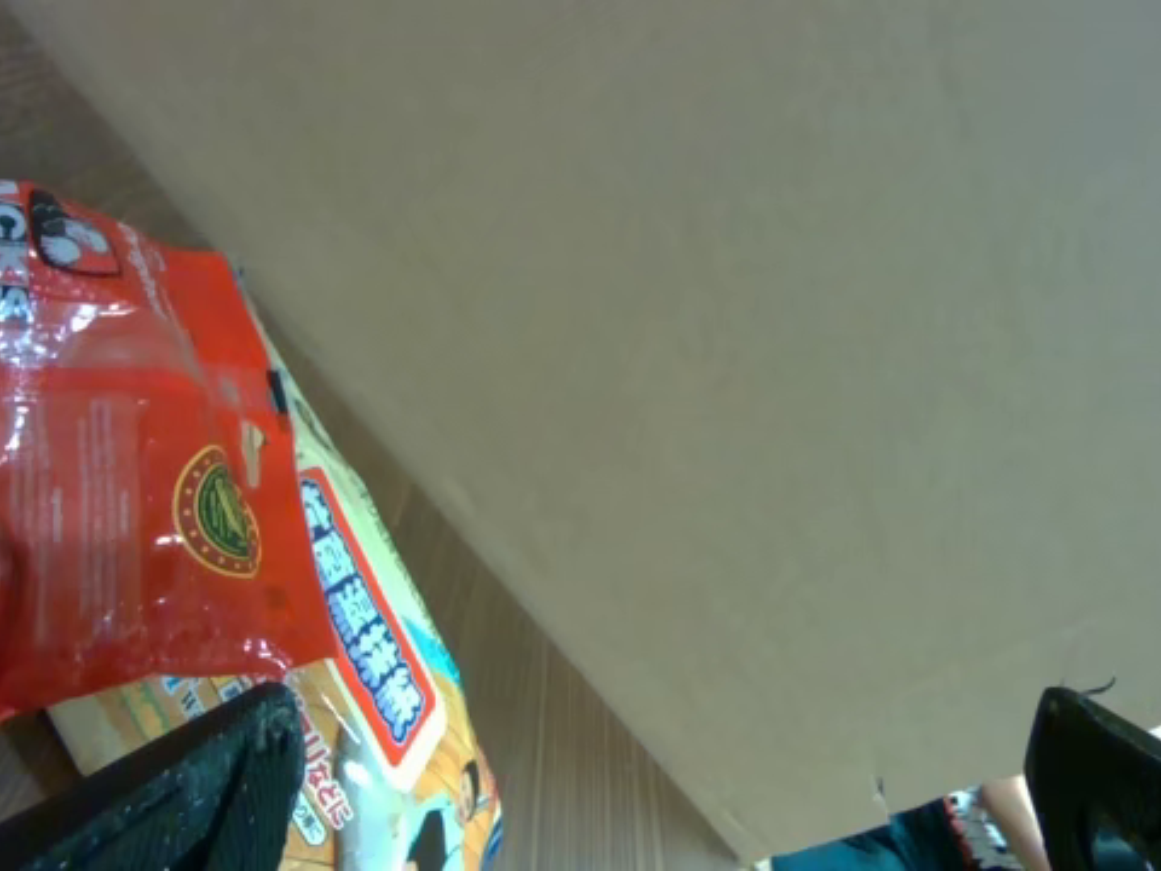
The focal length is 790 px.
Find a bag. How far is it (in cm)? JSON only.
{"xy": [105, 552], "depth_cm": 15.7}
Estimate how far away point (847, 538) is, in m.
0.404
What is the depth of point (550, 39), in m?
0.273
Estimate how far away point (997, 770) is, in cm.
52.0
